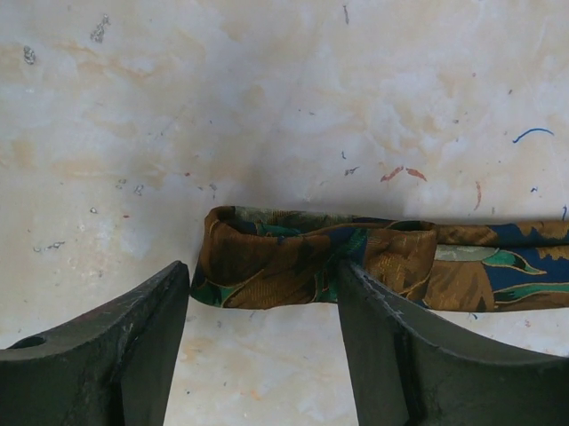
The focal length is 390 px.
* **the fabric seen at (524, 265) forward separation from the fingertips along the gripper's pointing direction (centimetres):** 1.5
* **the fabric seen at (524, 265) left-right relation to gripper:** right
